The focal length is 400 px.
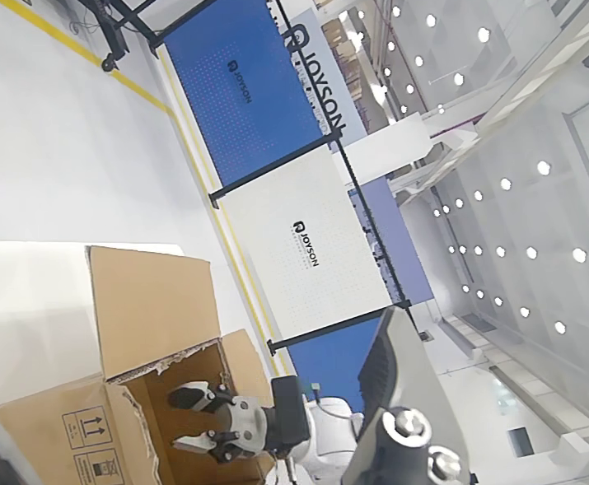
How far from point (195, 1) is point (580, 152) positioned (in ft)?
14.592

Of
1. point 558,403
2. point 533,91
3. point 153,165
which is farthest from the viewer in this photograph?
point 558,403

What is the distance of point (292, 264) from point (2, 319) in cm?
291.9

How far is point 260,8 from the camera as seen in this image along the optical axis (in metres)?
3.323

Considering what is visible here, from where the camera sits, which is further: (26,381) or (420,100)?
(420,100)

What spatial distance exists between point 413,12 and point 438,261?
3669mm

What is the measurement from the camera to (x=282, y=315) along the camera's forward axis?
3.298 meters

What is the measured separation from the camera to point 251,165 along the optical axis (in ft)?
10.959

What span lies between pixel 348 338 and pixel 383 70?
4.857m

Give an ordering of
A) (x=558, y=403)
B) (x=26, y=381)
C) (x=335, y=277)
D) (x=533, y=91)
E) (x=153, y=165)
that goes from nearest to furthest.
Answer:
1. (x=26, y=381)
2. (x=153, y=165)
3. (x=335, y=277)
4. (x=533, y=91)
5. (x=558, y=403)

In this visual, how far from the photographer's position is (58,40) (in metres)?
1.989

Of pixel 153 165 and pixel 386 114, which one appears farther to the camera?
pixel 386 114

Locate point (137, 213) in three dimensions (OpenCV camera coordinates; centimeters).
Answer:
(-84.3, -17.1, 208.3)

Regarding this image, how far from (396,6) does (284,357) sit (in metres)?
5.532

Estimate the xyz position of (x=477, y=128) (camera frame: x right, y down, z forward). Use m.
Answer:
(2.229, -1.390, 5.725)

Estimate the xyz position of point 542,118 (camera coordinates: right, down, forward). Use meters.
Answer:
(2.890, -1.438, 5.549)

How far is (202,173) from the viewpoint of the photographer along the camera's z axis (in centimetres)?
337.6

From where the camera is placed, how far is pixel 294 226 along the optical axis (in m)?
3.273

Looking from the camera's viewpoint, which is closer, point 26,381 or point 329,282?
point 26,381

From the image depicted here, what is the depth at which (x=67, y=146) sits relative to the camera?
169.1 centimetres

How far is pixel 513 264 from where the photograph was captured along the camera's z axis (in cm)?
694.6

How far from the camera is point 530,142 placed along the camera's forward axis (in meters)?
5.840

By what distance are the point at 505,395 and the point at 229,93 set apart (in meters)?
5.882
